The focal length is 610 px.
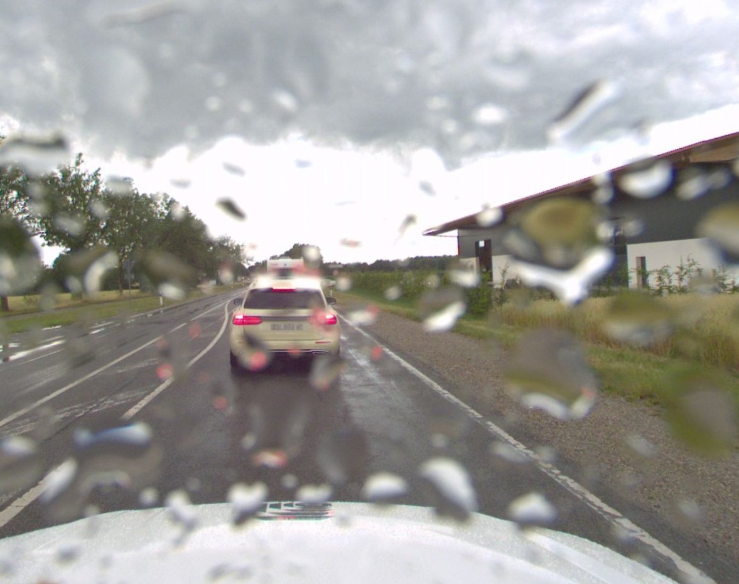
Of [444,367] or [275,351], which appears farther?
[444,367]

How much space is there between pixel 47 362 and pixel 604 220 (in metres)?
46.0

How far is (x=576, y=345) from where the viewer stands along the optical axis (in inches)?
529

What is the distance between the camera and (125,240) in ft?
196

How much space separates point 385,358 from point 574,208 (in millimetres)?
45760

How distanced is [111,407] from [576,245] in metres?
51.0

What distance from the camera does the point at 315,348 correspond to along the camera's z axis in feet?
30.5

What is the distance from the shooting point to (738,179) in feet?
117

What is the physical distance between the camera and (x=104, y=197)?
51708 millimetres

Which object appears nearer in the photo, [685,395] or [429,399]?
[429,399]

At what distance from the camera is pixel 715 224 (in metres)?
37.4

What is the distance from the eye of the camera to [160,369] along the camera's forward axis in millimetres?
9705

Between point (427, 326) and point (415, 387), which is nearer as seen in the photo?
point (415, 387)

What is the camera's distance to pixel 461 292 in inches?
1095

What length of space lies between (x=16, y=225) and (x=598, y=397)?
34.2 metres

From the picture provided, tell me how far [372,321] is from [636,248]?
2990cm

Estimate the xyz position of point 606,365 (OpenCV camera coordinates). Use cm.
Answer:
(383, 120, 1104)

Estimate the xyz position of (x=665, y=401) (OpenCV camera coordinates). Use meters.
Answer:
(3.39, 1.27, 7.90)

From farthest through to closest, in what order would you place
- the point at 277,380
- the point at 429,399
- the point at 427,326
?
the point at 427,326 > the point at 277,380 > the point at 429,399

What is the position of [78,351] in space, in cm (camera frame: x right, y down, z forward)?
(-651, 131, 1272)

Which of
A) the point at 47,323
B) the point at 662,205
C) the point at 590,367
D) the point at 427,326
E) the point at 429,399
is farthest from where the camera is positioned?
the point at 662,205

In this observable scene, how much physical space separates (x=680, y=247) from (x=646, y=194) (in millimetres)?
4865

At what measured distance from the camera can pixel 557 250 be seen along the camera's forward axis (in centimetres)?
5712
